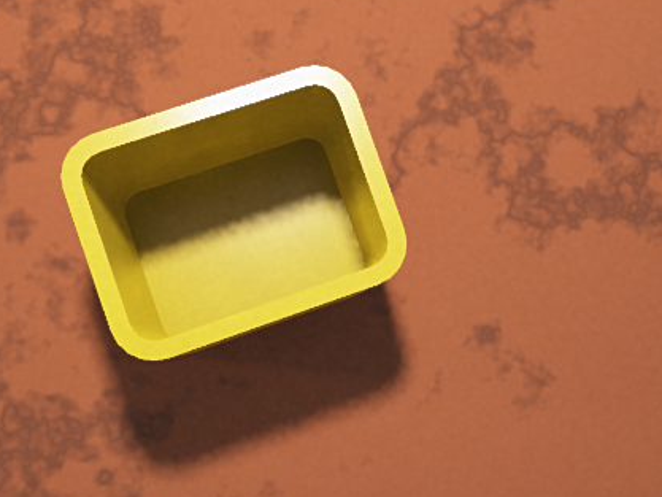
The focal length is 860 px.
Question: Checking: how far is the bin at (234,213) from the spot at pixel (605,237)?
Answer: Around 16.7 centimeters, point to point.

Question: What's the distance between the spot at pixel (50,243) and the spot at pixel (78,62)?
Answer: 8.0 centimeters or so.

Question: In this image, is the bin at (234,213) over 30 centimeters away from the camera? Yes or no?
Answer: yes

Question: Less than 54 centimeters from the camera: is that where the spot at pixel (405,61) is? Yes or no?
Answer: yes

